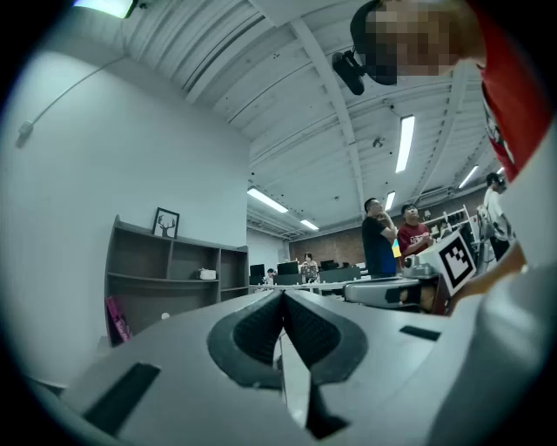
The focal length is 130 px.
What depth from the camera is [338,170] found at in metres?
2.525

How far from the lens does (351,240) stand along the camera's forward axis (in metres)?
4.290

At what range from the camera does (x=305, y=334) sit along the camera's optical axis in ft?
0.241

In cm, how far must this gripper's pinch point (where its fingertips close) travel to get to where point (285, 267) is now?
313.1

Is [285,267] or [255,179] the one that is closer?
[255,179]

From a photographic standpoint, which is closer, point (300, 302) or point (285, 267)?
point (300, 302)

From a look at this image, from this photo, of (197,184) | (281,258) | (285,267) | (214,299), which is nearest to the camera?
(214,299)

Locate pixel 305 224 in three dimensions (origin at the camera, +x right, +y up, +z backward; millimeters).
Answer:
(929, -48, -4537)

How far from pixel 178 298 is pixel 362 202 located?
4.375 meters

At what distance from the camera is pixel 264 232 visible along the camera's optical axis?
14.756 feet

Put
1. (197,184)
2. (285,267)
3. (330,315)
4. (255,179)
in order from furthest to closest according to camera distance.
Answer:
(285,267) > (255,179) > (197,184) > (330,315)

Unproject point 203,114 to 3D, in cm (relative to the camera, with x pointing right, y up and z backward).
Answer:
(-86.1, 124.2, -112.4)

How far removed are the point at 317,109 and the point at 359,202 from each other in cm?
323.5

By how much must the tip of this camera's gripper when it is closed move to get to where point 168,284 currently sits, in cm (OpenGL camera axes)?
(-64.3, -30.2, -47.5)

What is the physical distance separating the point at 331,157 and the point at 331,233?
3.140 m

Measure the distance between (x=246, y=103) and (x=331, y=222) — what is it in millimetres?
4381

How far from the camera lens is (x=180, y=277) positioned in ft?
2.195

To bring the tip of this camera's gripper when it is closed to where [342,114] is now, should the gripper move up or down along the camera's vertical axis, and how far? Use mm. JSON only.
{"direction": "up", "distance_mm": 1465}

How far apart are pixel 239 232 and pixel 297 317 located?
1.176 metres

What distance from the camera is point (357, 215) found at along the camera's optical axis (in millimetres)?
4395

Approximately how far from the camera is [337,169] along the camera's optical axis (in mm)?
2498

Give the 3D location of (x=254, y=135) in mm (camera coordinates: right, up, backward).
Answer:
(-360, 1316, -1743)

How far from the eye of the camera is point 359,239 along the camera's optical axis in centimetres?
418.1

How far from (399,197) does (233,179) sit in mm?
5118

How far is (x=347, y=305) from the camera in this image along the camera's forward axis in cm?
7.1

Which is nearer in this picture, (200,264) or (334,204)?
(200,264)

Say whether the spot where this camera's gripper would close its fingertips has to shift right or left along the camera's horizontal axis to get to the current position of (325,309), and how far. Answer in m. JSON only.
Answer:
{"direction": "right", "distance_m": 0.021}
